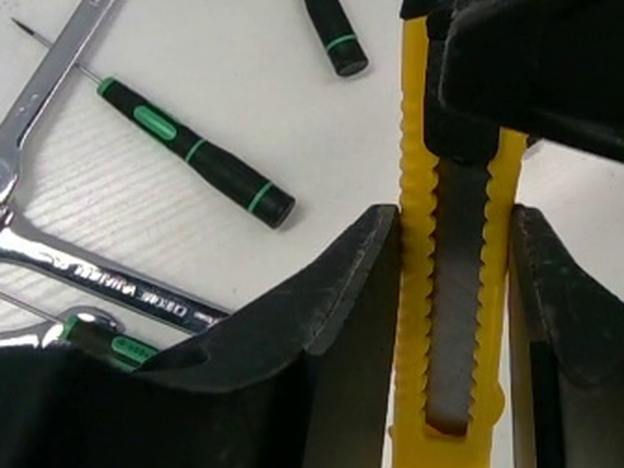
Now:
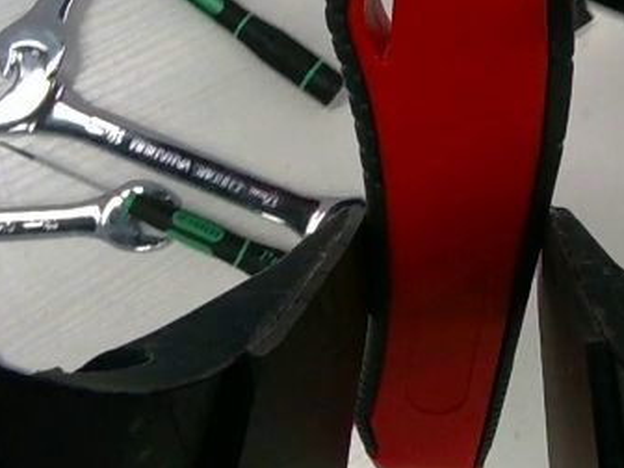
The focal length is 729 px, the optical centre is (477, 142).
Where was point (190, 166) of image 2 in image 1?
[135, 290]
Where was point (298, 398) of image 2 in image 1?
on the gripper
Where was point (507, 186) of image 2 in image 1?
moved
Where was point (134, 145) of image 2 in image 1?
[80, 271]
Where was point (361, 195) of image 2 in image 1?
hidden
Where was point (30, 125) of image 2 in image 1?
out of view
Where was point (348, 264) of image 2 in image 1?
on the gripper
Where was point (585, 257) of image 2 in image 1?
on the gripper
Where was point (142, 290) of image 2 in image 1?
hidden
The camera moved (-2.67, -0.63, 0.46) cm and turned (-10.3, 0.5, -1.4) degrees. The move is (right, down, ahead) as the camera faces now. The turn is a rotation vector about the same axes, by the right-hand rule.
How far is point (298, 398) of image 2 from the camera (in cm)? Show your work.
Same point in image 1: it moves with the camera, so can't triangulate
Depth ≈ 9.0 cm
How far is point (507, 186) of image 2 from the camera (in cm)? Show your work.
Same point in image 1: it moved, so can't triangulate
Depth ≈ 12.3 cm
